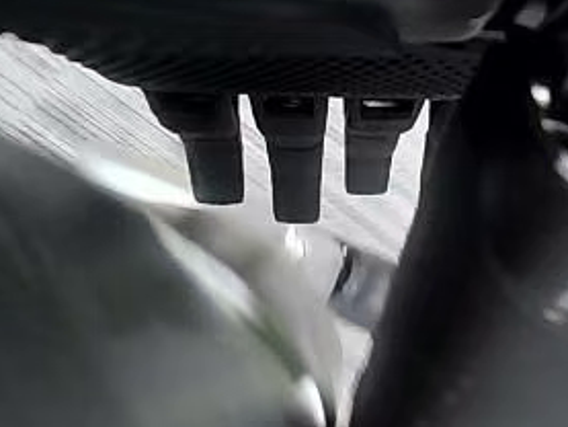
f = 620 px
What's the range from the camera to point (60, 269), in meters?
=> approx. 0.111 meters
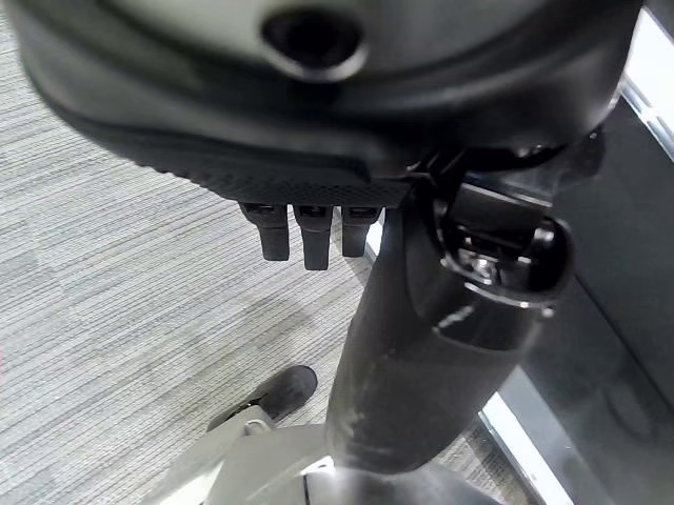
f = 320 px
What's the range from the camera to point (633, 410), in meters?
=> approx. 0.603 meters
